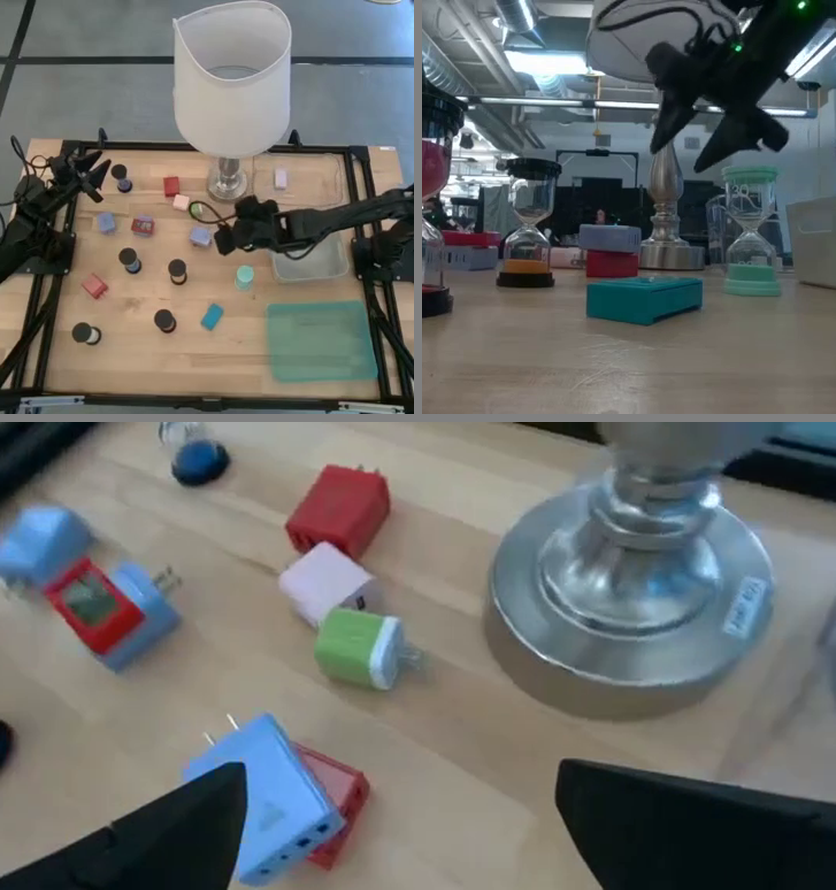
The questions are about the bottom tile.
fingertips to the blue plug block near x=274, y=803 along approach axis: 2.9 in.
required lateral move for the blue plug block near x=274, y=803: Left.
